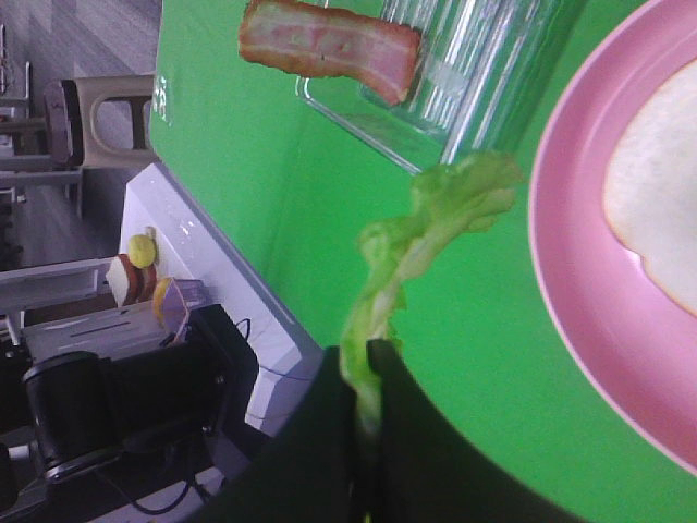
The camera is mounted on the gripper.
viewer distance to the point at (623,422)	10.9 inches
the point at (402,121) z distance from camera	14.4 inches
the point at (315,351)-the point at (85,408) closer to camera	the point at (85,408)
